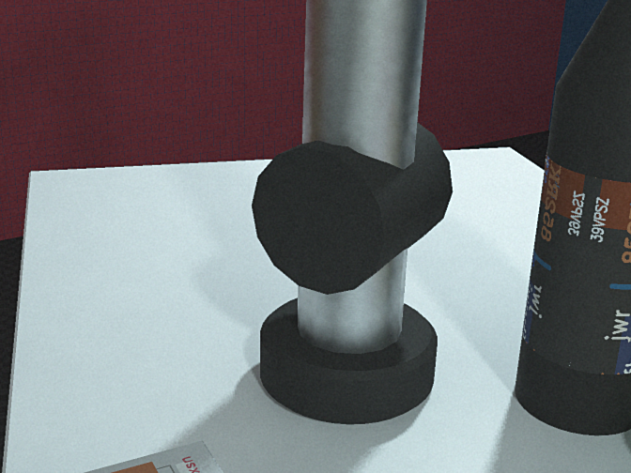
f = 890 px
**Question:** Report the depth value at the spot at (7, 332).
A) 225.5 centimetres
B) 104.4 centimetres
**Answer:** A

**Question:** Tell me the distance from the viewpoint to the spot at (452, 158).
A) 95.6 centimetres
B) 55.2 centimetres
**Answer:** A

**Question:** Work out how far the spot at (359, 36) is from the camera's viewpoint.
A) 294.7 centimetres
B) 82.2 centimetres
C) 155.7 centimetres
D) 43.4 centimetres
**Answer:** D

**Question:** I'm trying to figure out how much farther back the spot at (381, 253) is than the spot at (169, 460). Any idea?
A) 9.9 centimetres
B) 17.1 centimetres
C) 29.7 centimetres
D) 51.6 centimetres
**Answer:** A

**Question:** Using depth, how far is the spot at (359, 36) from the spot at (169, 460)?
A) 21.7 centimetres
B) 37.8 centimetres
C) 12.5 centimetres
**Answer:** A

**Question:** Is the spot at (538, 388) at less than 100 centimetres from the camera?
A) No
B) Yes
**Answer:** B

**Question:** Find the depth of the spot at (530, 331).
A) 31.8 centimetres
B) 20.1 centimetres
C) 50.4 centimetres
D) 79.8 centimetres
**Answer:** C

